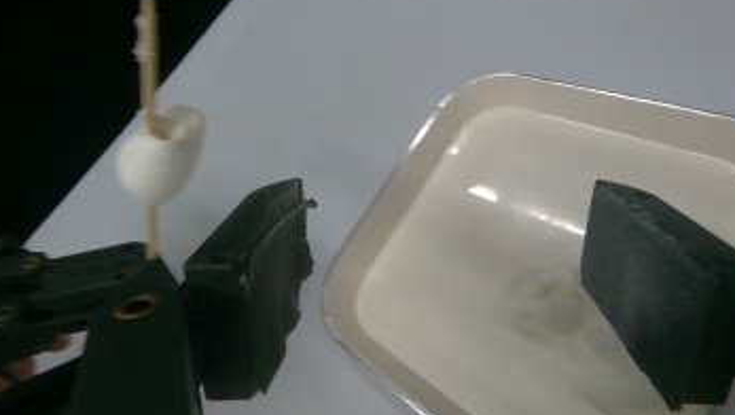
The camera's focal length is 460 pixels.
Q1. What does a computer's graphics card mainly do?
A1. It processes and produces the images shown on the screen.

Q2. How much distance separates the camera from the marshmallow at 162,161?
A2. 12.8 cm

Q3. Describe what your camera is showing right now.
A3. Two dark gripper fingers are held over a pale table with a shallow cream tray on the right, and a soft white piece on a thin wooden stick stands at the left.

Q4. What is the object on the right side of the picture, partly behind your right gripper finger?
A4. A cream-coloured tray

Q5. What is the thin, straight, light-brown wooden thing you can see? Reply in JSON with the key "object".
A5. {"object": "skewer"}

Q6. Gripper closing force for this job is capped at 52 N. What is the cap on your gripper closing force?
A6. 52 N

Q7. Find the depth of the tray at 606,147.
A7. 19.5 cm

